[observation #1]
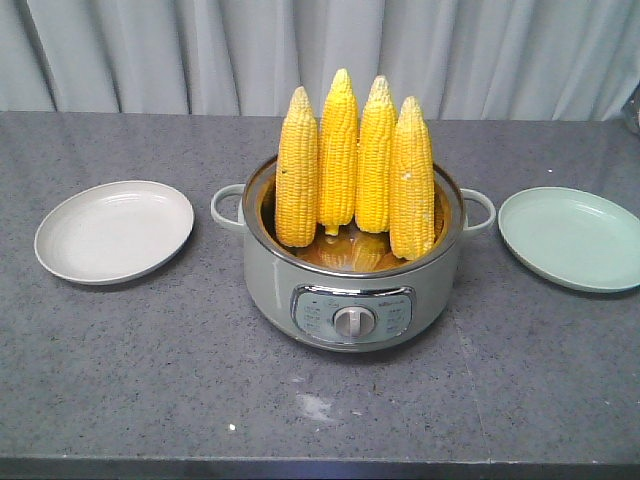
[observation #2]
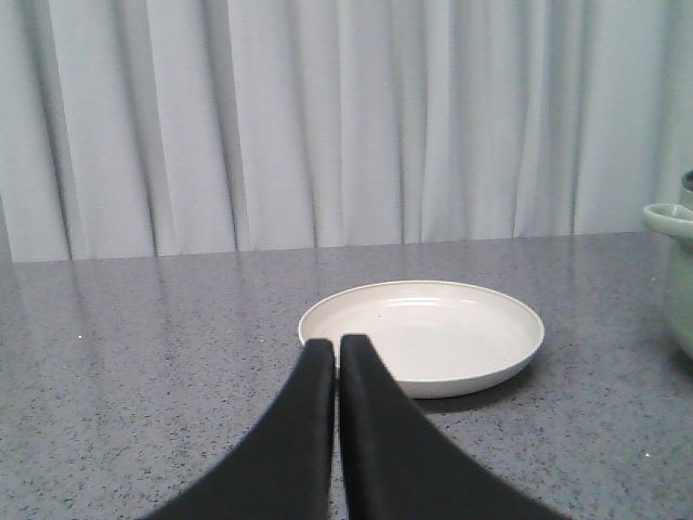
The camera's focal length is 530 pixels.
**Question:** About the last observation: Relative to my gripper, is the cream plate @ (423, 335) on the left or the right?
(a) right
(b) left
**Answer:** a

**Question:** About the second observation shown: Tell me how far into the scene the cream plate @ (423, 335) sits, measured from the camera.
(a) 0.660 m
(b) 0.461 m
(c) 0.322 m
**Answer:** b

